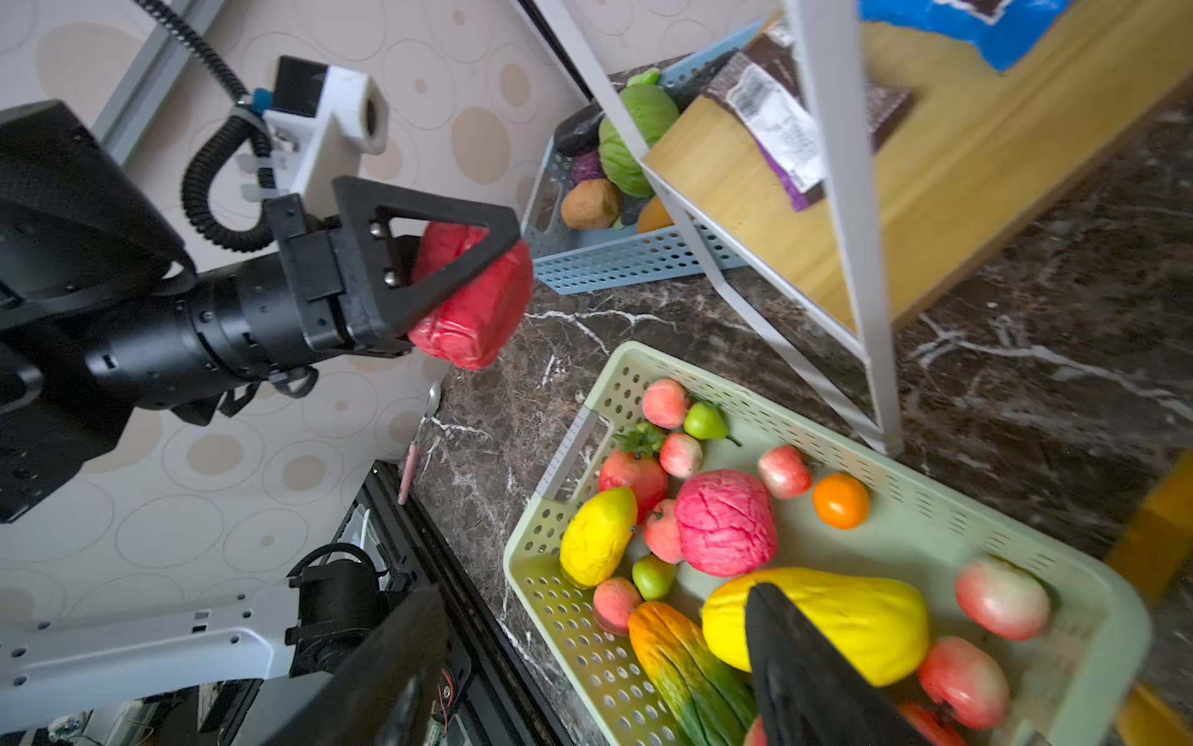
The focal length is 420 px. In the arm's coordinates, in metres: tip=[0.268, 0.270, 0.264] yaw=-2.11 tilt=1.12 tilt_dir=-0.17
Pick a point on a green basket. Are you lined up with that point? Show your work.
Green basket: at (1070, 672)
Where the gripper would land if lowered vertically: (826, 618)
Offset right in the picture ≈ 0.096 m
Offset up in the picture ≈ -0.020 m
Picture right, in the arm's axes = (cos(yaw), sin(yaw)) = (cos(-2.11), sin(-2.11)) = (-0.513, -0.858)
Picture up, in the arm's axes = (-sin(yaw), cos(yaw)) = (0.858, -0.513)
Move = offset right · picture right + offset up · picture up = 0.096 · (-0.513, -0.858) + (-0.020) · (0.858, -0.513) = (-0.066, -0.072) m
Target = tip + move = (0.268, 0.270) + (-0.066, -0.072) = (0.202, 0.198) m
Length of the move = √((-0.066)² + (-0.072)²) = 0.098 m
Lined up (within 0.02 m)? 0.098 ≥ 0.02, so no
